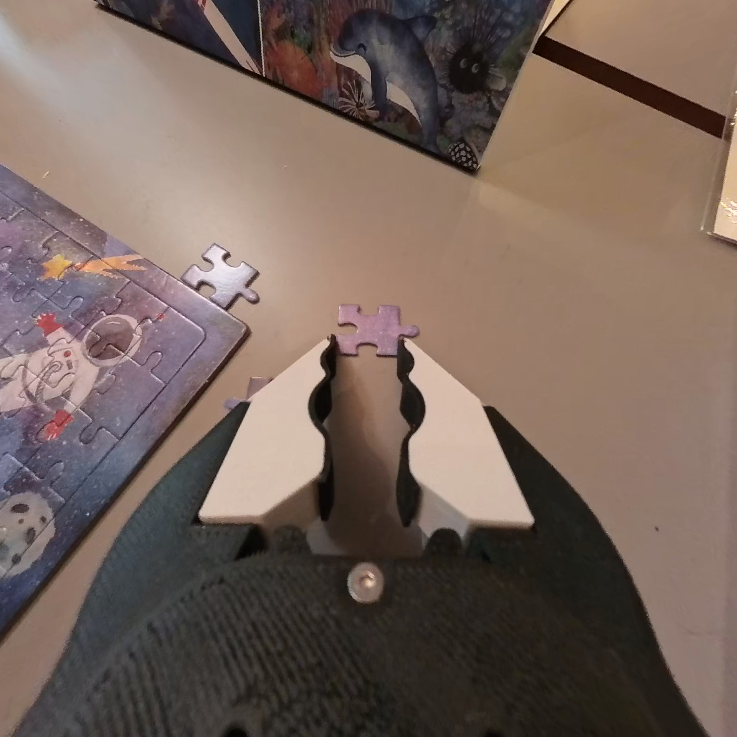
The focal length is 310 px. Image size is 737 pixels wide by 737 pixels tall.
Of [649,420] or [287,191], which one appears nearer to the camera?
[649,420]

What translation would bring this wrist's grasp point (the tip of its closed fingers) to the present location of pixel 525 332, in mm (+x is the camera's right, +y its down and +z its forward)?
(80, -4, 4)

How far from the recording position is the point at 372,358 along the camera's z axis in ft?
0.501

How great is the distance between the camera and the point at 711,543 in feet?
0.431

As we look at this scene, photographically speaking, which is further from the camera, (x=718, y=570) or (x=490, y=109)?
(x=490, y=109)

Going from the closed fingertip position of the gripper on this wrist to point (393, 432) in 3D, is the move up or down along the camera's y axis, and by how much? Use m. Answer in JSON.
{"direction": "down", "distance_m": 0.044}

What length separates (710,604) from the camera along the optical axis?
12.5cm

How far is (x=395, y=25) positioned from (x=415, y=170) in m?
0.062

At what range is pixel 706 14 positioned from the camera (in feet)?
0.727

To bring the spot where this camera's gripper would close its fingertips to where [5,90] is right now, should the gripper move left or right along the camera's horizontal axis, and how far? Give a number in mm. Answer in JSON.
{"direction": "left", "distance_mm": 231}

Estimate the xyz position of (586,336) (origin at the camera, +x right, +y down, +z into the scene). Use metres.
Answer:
(0.110, -0.016, 0.156)

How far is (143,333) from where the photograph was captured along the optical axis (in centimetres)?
15.4

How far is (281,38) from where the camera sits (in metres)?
0.179

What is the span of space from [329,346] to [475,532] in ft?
0.272

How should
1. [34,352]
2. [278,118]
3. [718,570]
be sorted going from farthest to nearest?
[278,118]
[34,352]
[718,570]

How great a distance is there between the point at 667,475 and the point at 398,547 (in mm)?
125

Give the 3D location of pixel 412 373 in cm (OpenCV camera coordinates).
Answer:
(1.5, 0.2, 10.6)

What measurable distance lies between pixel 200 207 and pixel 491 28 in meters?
0.166

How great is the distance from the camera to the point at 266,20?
17.6 cm

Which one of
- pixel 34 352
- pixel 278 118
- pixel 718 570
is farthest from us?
pixel 278 118

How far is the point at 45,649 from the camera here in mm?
120

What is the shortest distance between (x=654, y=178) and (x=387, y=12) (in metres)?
0.174

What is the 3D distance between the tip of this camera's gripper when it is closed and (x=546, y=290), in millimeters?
98

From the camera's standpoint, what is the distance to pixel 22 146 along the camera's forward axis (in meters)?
0.185

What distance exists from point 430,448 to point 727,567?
156mm

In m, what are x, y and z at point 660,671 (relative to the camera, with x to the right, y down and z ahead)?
(0.042, 0.043, 0.044)

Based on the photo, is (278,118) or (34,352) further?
(278,118)
